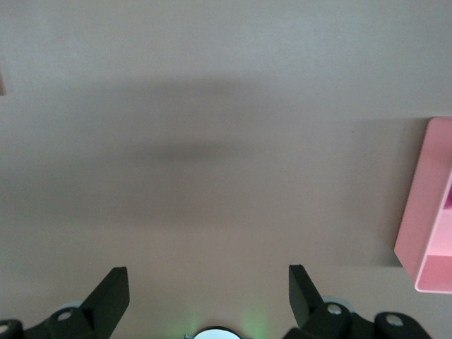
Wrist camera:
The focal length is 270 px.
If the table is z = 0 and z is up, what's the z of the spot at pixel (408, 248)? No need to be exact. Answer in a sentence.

It's 5 centimetres up.

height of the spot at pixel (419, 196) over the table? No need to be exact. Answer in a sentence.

Its height is 4 centimetres.

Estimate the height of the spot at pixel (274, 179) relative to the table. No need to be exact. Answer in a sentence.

Its height is 0 centimetres.

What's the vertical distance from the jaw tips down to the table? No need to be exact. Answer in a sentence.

I'd estimate 39 centimetres.

